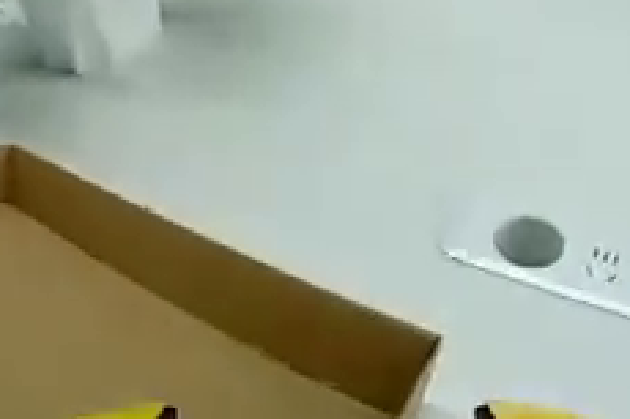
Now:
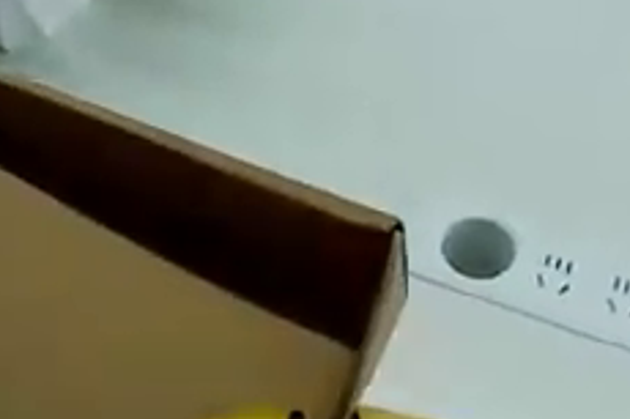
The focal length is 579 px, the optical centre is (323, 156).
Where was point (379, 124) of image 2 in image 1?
[434, 140]
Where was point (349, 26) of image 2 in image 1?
[406, 62]
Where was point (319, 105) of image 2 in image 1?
[377, 124]
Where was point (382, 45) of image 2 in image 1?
[437, 78]
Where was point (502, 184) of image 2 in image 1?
[551, 191]
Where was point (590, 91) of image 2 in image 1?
out of view
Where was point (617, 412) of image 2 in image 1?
out of view
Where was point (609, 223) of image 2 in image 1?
out of view
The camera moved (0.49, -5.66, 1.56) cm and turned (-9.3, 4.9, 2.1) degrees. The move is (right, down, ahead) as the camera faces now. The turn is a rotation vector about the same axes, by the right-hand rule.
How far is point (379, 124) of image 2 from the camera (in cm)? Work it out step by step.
Match in image 1: (434, 140)
Lens distortion: small
Corrected for the turn = (434, 140) rotated by (9.3, -4.9, -2.1) degrees = (382, 42)
Disparity in y = 42 − 124 = -82 px
Pixels from centre = 42 − 156 = -114 px
Depth = (focal length × move down − pixels from centre × move ahead) ÷ disparity = (579 × (-5.66) − (-114) × 1.56) ÷ (-82) = (-3277.14 − (-177.84)) ÷ (-82) = -3099.3 ÷ (-82) = 37.8 cm
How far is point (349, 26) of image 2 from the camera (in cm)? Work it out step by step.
Match in image 1: (406, 62)
Lens distortion: small
Corrected for the turn = (406, 62) rotated by (9.3, -4.9, -2.1) degrees = (353, -39)
Disparity in y = -39 − 26 = -65 px
Pixels from centre = -39 − 156 = -195 px
Depth = (focal length × move down − pixels from centre × move ahead) ÷ disparity = (579 × (-5.66) − (-195) × 1.56) ÷ (-65) = (-3277.14 − (-304.2)) ÷ (-65) = -2972.94 ÷ (-65) = 45.7 cm
